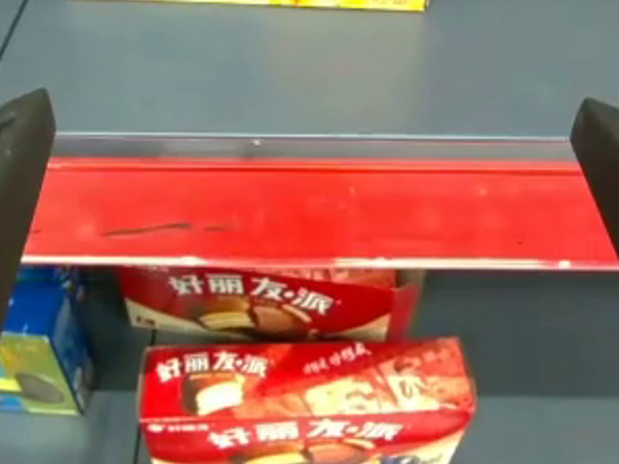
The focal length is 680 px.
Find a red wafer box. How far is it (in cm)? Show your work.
Position in the image: (317, 407)
Edge pixels: (141, 415), (475, 402)
Size in pixels = sqrt((475 - 141)**2 + (415 - 402)**2) = 334 px
True size ~ 24.4 cm
Distance = focal length * true size / size in pixels = 680 * 24.4 / 334 = 49.7 cm
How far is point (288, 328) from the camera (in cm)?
58.8
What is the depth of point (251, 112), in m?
0.26
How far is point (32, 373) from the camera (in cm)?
53.1
